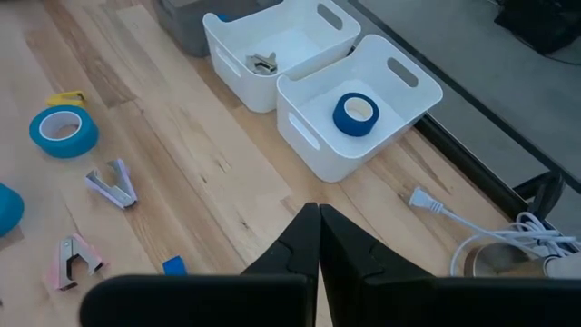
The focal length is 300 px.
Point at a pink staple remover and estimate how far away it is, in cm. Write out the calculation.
Pixel: (73, 246)
Edge pixels: (49, 276), (92, 247)
Span in pixels = sqrt((92 - 49)**2 + (276 - 247)**2) = 52 px
Real span ~ 4.9 cm
Distance from the camera = focal length * real span / span in pixels = 300 * 4.9 / 52 = 28.3 cm
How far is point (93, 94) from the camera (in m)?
0.395
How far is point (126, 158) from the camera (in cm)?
35.8
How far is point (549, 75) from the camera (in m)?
2.016
